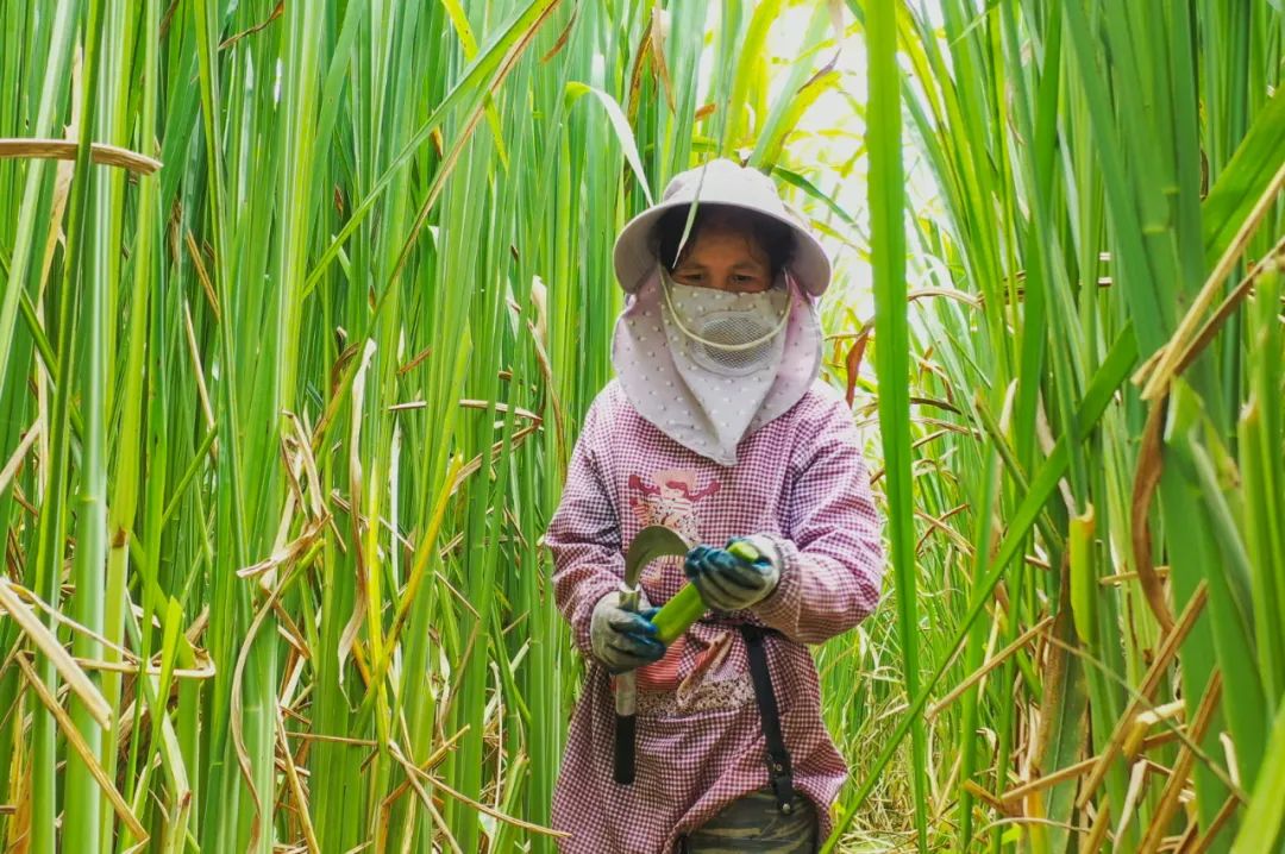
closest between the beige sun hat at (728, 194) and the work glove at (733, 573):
The work glove.
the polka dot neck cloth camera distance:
3.13 m.
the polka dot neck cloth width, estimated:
0.33 m.
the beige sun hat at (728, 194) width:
0.30 m.
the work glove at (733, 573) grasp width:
0.12 m.
